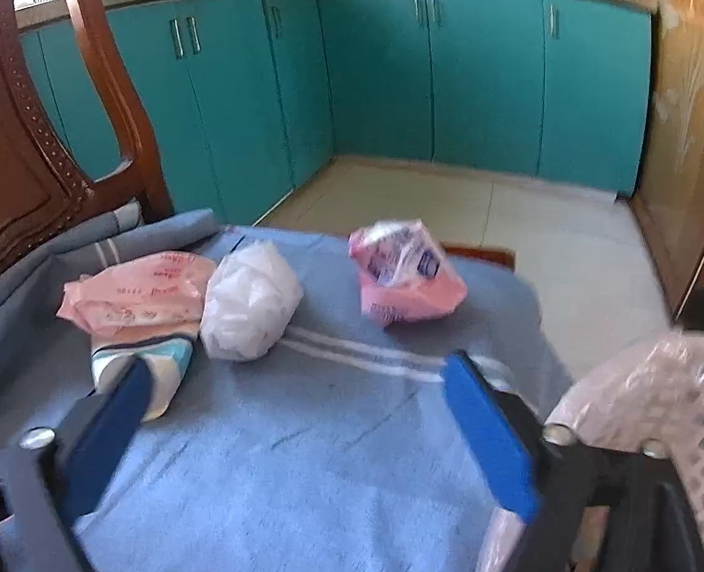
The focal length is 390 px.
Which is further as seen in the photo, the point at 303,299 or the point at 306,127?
the point at 306,127

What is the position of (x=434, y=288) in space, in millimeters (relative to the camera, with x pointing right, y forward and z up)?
(52, 242, -2)

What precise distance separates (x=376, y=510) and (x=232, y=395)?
0.400 ft

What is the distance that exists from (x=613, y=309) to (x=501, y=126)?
78.0 centimetres

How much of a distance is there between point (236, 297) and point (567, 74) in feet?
4.51

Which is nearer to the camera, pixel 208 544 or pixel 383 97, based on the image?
pixel 208 544

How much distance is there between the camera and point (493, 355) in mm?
236

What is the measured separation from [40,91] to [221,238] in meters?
0.49

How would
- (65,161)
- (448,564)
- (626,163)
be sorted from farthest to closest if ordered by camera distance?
(626,163), (65,161), (448,564)

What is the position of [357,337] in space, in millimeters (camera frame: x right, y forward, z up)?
(5, 273, -36)

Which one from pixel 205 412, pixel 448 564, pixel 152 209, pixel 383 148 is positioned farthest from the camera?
pixel 383 148

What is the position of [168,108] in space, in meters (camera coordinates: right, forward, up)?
(-0.412, 0.743, 0.403)

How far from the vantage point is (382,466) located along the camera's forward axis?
19.4 cm

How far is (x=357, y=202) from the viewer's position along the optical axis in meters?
1.34

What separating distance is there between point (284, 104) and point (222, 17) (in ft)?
1.31

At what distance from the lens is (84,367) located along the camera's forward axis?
260 mm

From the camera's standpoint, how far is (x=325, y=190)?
1.42 metres

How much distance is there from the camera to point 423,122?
4.534 feet

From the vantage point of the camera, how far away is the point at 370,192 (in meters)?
1.40

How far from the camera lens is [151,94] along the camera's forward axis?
0.69 meters

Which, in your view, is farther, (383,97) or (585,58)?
(383,97)

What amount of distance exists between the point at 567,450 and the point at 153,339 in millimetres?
261

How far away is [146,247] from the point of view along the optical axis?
34.2cm
